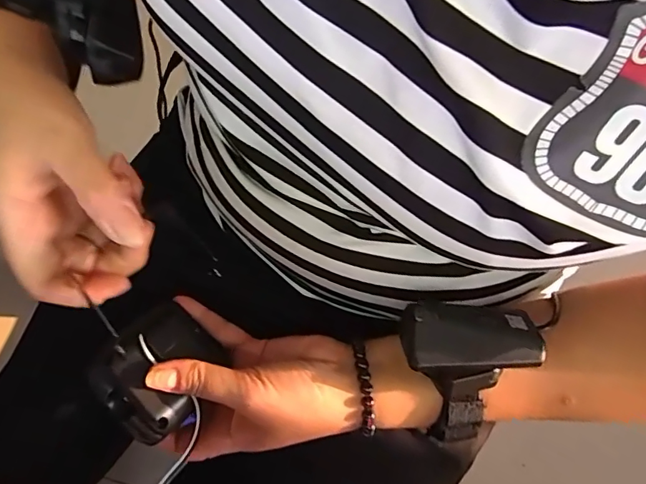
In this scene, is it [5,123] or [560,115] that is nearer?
[560,115]

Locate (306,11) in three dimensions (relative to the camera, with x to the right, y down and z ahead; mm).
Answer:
(-6, -78, 161)

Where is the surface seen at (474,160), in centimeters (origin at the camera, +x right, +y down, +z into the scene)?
(4.8, -2.6, 15.8)

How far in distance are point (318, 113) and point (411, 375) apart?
165 millimetres

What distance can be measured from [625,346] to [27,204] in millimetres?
319

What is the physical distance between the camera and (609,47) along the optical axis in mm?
139

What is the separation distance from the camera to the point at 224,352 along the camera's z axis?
12.32 inches

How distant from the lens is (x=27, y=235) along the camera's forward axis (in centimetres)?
21.4

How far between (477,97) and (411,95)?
21mm

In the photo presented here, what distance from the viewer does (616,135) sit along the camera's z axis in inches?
5.69

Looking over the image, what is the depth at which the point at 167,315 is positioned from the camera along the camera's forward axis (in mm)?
296

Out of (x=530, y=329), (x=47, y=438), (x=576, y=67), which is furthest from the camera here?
(x=47, y=438)

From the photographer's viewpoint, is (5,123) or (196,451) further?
(196,451)

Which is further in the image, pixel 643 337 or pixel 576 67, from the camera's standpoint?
pixel 643 337

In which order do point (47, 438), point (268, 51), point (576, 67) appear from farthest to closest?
point (47, 438)
point (268, 51)
point (576, 67)

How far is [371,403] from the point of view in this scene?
0.269 m

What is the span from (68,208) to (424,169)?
0.600ft

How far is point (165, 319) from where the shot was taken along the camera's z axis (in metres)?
0.294

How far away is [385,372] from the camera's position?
27.8cm

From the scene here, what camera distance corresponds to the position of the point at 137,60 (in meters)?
0.258

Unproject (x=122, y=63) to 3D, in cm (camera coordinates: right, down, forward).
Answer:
(-11.0, -9.8, 25.4)

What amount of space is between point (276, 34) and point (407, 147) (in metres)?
0.061

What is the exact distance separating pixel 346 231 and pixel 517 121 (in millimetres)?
140
